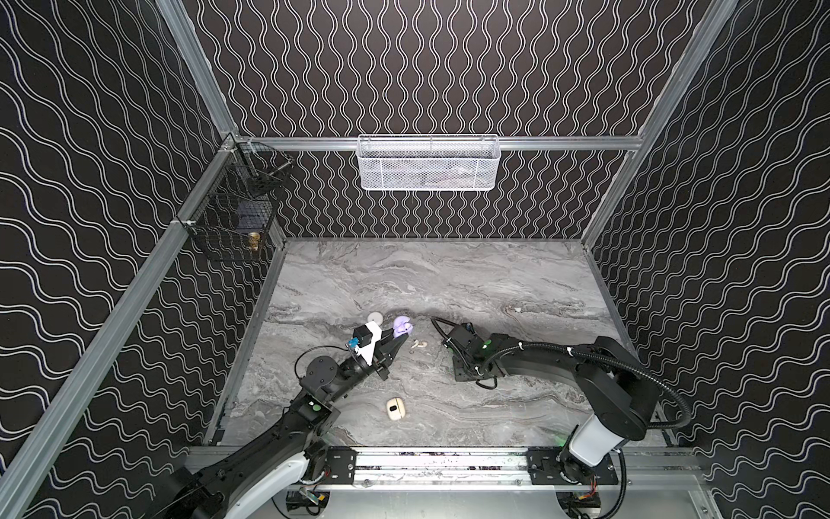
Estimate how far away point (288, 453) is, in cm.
55.8
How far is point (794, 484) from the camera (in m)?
0.558
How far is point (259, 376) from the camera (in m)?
0.899
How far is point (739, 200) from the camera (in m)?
0.657
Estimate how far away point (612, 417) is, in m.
0.472
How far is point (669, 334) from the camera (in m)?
0.857
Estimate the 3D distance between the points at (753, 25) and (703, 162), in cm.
26.1
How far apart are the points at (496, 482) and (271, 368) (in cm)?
65.8
